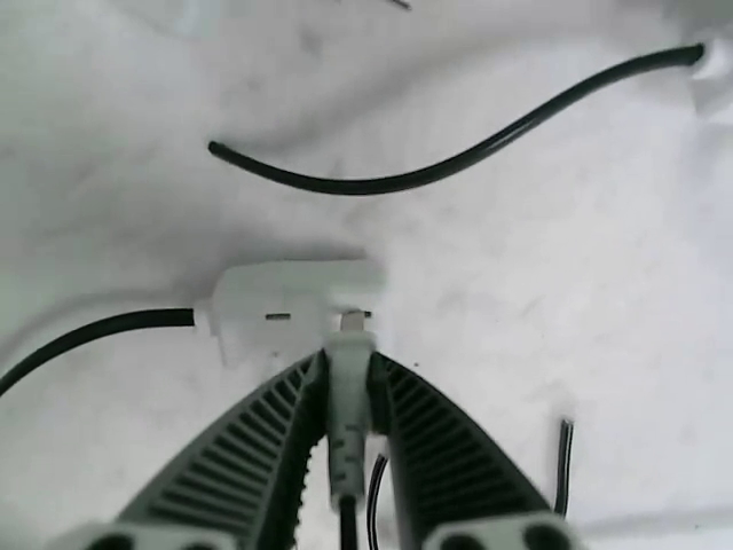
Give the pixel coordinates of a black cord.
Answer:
(349, 414)

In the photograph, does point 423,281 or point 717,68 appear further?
point 423,281

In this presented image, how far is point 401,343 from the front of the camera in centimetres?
17.0

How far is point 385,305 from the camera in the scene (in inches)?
6.23

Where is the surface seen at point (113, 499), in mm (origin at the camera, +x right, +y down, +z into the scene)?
(-92, 81, 189)

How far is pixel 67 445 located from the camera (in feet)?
0.584

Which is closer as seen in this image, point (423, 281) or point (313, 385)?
point (313, 385)

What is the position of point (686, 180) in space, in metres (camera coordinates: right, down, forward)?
(0.095, -0.029, 0.154)

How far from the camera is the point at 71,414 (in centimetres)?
17.3

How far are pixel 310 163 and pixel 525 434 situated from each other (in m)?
0.125

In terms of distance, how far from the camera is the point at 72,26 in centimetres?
12.7

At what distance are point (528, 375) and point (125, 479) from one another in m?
0.148

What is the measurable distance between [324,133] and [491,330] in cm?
8.3

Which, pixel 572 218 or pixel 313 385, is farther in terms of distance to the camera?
pixel 572 218

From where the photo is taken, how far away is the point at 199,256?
0.154 meters

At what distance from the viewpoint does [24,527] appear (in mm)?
192

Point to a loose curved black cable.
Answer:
(458, 159)

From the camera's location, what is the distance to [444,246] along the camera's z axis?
0.517 ft

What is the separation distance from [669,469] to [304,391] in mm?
169

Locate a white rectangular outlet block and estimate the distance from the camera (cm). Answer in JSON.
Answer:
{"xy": [281, 311], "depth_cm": 14.6}
